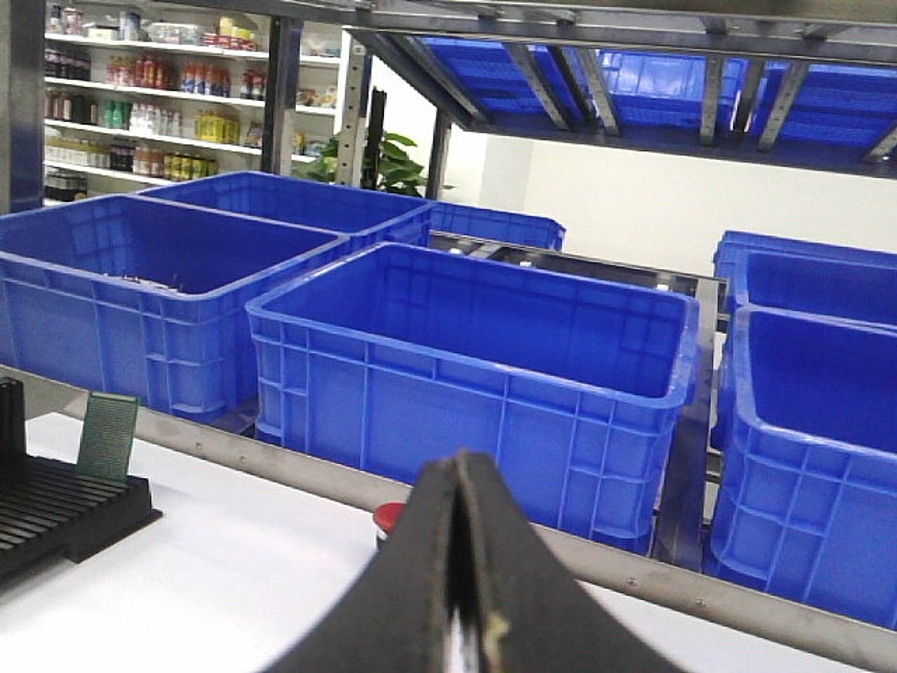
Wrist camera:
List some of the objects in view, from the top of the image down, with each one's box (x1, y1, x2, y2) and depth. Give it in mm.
blue plastic crate: [420, 36, 582, 122]; 1978 mm
blue plastic crate: [750, 62, 897, 149]; 1737 mm
blue plastic crate: [140, 171, 433, 251]; 1298 mm
blue plastic crate: [0, 196, 346, 422]; 724 mm
blue plastic crate: [432, 202, 566, 251]; 2200 mm
blue plastic crate: [713, 230, 897, 279]; 1738 mm
blue plastic crate: [247, 244, 698, 552]; 641 mm
blue plastic crate: [729, 252, 897, 328]; 1032 mm
blue plastic crate: [708, 307, 897, 628]; 544 mm

